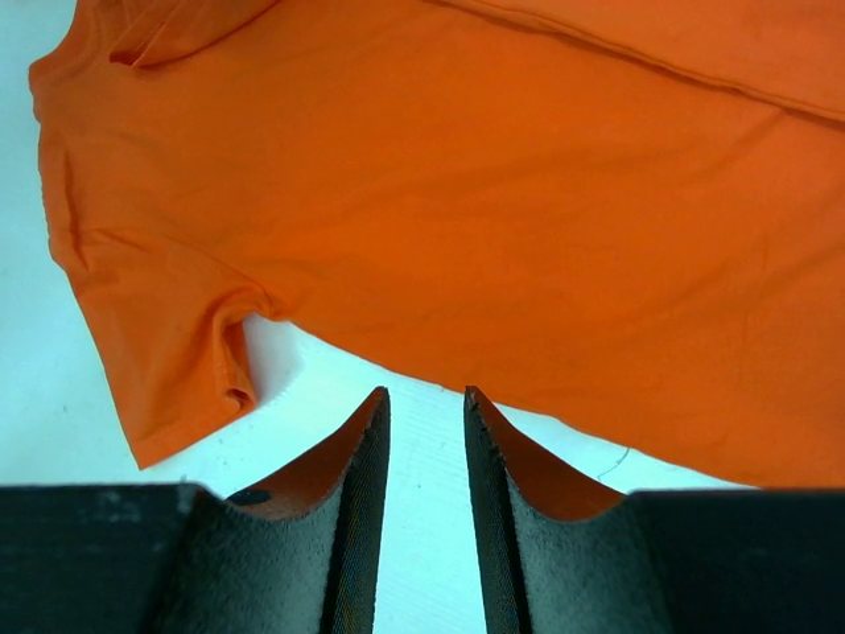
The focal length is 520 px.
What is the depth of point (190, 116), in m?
0.37
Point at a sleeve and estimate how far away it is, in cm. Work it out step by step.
Location: (165, 307)
Endpoints: (148, 234), (218, 428)
Apparent size = √((218 − 148)² + (428 − 234)²) = 206 px
Physical size ≈ 15.1 cm
Distance from the camera = focal length × physical size ÷ apparent size = 520 × 15.1 ÷ 206 = 38.1 cm
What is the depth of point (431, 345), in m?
0.33
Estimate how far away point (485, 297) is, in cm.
32.2
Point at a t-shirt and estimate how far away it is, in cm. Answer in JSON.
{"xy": [568, 208], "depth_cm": 30.9}
